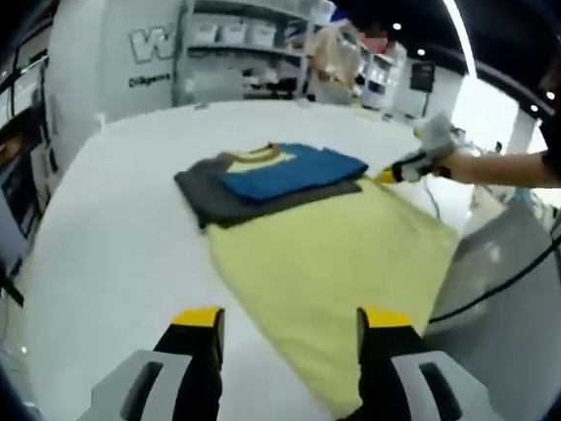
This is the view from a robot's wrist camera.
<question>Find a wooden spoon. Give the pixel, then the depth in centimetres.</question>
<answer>not in frame</answer>
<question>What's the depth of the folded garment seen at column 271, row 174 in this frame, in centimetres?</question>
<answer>35.9</answer>
